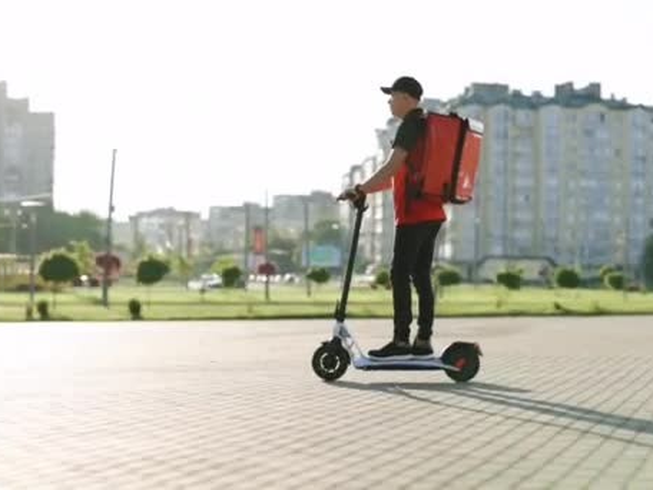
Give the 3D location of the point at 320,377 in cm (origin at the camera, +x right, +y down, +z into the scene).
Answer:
(-6, 114, 951)

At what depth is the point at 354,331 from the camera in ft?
67.1

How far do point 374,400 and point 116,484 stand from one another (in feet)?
11.4

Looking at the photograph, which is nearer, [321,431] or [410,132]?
[321,431]

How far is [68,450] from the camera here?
5.60 meters

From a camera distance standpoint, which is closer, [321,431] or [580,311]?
[321,431]

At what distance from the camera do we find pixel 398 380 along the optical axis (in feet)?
31.4

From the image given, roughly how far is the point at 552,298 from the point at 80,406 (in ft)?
178

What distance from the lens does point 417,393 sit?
8416mm

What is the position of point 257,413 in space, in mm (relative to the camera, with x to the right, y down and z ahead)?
(-449, 1088, 7160)

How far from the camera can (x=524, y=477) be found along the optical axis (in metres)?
4.90

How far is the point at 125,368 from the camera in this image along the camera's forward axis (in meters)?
11.2

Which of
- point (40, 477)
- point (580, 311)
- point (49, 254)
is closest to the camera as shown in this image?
point (40, 477)

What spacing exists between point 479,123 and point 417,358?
2100mm

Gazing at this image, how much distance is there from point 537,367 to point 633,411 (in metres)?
3.91

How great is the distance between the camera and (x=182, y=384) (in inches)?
365

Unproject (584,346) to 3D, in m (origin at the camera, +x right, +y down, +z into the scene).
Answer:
(3.64, 1.42, 15.72)

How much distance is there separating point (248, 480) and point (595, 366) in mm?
7536

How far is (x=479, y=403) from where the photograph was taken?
779 cm

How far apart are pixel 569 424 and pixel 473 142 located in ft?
10.9

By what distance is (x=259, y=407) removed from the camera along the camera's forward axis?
7.49 meters

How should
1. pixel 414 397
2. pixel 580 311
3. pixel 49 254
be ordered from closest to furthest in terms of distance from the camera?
pixel 414 397
pixel 580 311
pixel 49 254
